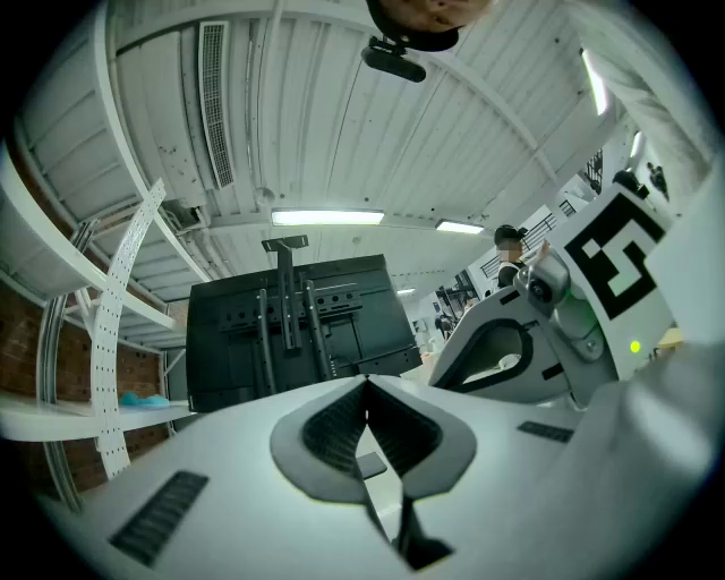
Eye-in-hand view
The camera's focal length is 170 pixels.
Please report the distance between the lens and the point at column 361, row 331.
about 770 mm

Checking: how far is the screen at column 300, row 330 from my camera right now?
about 701 mm

Could you estimate how far the point at column 233, row 173 is from the camera?
about 1024 mm

Judging from the image, how far is the point at column 321, row 180 from the screen at column 300, row 330?
about 1542 mm

